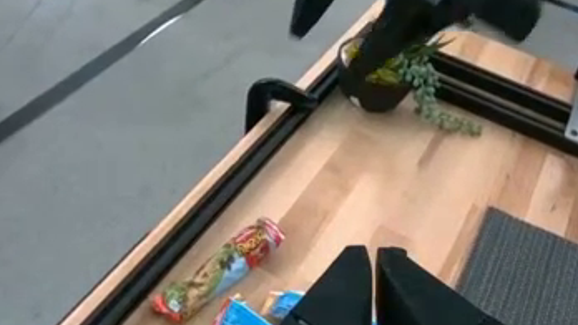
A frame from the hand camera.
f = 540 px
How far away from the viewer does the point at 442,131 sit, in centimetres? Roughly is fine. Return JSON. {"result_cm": 65}
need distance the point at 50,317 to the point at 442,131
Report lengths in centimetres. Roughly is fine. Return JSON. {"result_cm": 112}
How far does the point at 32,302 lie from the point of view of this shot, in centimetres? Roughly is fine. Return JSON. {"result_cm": 137}
